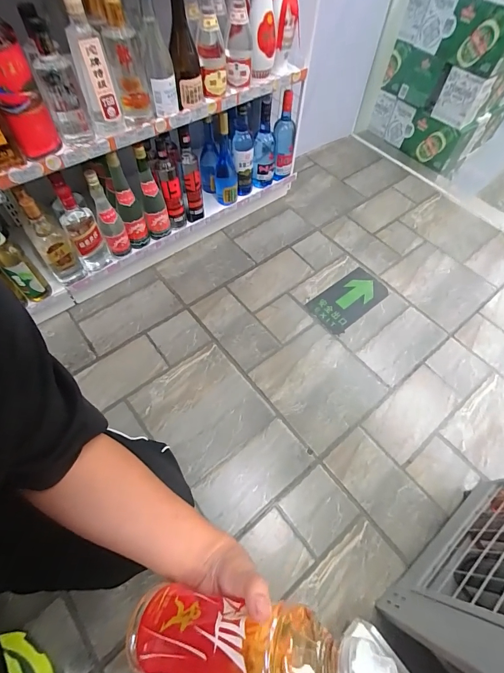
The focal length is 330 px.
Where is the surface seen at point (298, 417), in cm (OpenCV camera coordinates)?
(12.4, 21.8, 89.0)

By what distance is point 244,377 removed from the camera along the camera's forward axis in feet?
3.09

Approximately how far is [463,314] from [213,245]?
0.89 metres

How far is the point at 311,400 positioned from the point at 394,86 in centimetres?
145.9

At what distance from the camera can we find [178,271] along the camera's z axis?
1.13 metres

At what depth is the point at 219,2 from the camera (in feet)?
2.58

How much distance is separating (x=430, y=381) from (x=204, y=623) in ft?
2.94

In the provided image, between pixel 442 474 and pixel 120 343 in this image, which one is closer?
pixel 442 474

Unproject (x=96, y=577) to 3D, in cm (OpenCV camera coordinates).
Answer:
(-21.4, 33.1, 45.2)

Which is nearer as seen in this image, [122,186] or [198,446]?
[198,446]

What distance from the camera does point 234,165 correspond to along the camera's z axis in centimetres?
111.4

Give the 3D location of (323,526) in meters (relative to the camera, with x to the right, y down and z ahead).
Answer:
(0.165, 0.438, 0.761)

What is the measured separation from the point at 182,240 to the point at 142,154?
11.56 inches

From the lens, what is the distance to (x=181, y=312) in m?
1.05

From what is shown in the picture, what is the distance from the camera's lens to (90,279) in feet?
3.27

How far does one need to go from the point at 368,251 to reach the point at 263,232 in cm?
39.7

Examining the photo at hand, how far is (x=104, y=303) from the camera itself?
107.0 centimetres

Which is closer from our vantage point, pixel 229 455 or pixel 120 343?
pixel 229 455

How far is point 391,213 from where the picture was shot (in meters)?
1.33

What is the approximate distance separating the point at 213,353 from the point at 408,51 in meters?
1.47

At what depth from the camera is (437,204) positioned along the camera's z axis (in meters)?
1.37

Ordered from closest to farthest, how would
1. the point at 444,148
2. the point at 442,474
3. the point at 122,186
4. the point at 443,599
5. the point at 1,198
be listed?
the point at 443,599 < the point at 1,198 < the point at 442,474 < the point at 122,186 < the point at 444,148

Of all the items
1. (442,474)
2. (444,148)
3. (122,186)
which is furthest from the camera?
(444,148)
